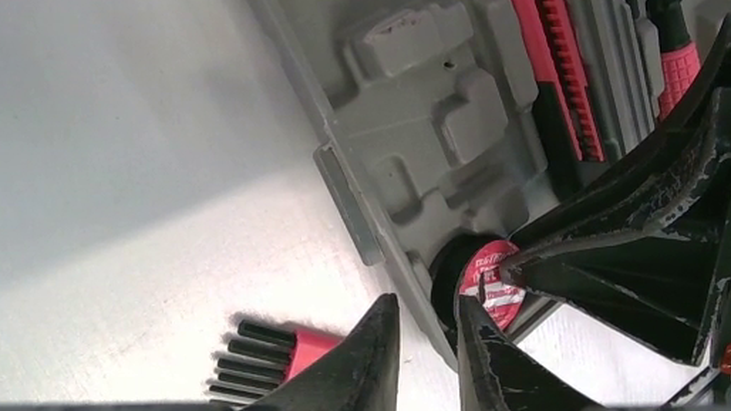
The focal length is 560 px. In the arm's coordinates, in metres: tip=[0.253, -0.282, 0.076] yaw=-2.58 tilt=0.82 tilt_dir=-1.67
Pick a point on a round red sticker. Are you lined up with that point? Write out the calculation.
Round red sticker: pixel (502, 297)
Going straight down, the gripper lands at: (330, 254)
Gap right in the image ≈ 0.066 m
Gap up in the image ≈ -0.025 m
Image right, in the arm's axes = (cos(yaw), sin(yaw)) = (cos(-2.58), sin(-2.58)) = (-0.846, -0.533)
Image up, in the arm's axes = (-sin(yaw), cos(yaw)) = (0.533, -0.846)
Move = gap right · image right + gap up · image up = 0.066 · (-0.846, -0.533) + (-0.025) · (0.533, -0.846) = (-0.069, -0.014) m
Goal = tip + move = (0.253, -0.282) + (-0.069, -0.014) = (0.184, -0.296) m
Length of the move = √((-0.069)² + (-0.014)²) = 0.070 m
Lined up (within 0.02 m)? 0.070 ≥ 0.02, so no
